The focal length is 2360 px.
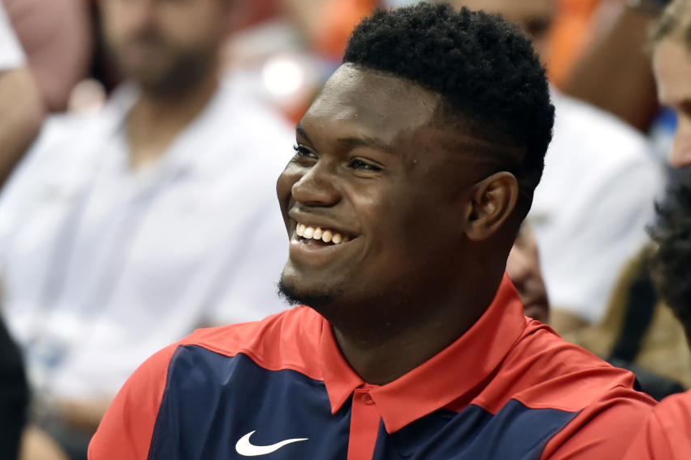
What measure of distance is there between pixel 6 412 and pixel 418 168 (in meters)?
2.18

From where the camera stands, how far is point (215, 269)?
7.33 m

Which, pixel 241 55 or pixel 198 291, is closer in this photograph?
pixel 198 291

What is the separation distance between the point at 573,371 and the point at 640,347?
68.7 inches

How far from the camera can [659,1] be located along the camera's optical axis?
6434 millimetres

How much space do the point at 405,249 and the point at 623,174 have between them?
3.80 meters

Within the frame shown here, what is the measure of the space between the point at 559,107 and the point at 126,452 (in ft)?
13.7

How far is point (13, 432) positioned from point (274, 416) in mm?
1974

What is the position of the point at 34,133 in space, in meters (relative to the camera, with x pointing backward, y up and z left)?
(-5.23, 0.21, 0.69)

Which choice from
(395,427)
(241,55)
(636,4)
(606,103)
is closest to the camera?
(395,427)

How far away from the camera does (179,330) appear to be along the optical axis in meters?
7.24

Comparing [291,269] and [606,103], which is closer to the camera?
[291,269]

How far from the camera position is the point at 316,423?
137 inches

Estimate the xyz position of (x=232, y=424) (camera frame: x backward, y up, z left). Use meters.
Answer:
(-3.52, -0.29, 0.17)

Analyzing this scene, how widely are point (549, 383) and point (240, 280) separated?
4.00 metres

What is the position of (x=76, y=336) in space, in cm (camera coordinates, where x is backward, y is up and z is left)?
(-759, -34, 86)

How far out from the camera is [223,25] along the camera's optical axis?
27.4 ft

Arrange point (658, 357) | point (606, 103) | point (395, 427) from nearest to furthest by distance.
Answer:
point (395, 427), point (658, 357), point (606, 103)

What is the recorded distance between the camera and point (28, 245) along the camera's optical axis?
8.11 meters

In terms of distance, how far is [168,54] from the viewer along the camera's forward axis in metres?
8.07

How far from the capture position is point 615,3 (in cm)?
897

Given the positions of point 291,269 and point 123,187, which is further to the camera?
point 123,187

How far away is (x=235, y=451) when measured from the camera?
3486 mm
